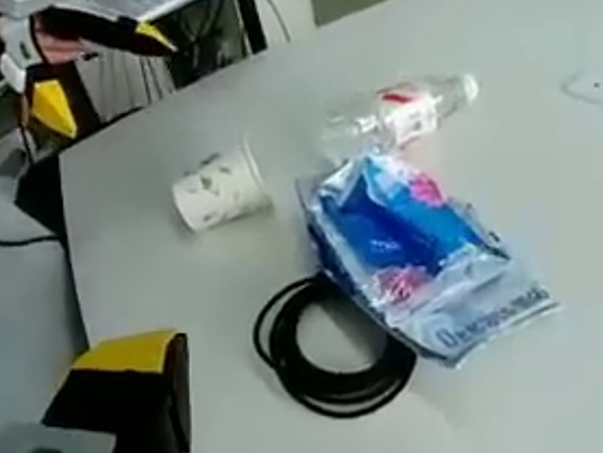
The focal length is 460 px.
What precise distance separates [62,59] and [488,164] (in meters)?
0.418

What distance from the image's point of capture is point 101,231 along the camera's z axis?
0.479 metres

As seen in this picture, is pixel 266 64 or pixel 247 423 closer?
pixel 247 423

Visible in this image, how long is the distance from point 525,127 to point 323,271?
10.40 inches

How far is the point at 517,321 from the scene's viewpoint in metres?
0.257

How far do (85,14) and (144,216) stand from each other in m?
0.216

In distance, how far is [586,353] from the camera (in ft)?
0.829

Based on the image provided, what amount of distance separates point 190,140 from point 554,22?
571 mm

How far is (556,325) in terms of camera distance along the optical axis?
0.275 meters

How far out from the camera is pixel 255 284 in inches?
14.89

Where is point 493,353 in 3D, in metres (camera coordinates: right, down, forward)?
(0.121, 0.089, 0.279)

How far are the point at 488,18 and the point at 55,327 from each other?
73.5 centimetres

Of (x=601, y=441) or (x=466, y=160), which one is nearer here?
(x=601, y=441)

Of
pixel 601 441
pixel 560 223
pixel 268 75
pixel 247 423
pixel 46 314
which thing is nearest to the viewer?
pixel 601 441

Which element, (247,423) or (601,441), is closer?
(601,441)

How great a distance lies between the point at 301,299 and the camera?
1.122ft

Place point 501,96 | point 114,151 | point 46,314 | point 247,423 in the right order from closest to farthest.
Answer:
point 247,423 < point 46,314 < point 501,96 < point 114,151

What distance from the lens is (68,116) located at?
0.296m

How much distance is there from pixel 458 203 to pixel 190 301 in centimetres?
23.8

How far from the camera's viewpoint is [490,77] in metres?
0.511

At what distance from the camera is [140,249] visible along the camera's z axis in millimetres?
443

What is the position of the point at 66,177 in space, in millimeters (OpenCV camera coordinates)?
(-334, -51, 587)

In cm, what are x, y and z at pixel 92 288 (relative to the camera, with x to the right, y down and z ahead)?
(-20.7, 6.9, 42.0)
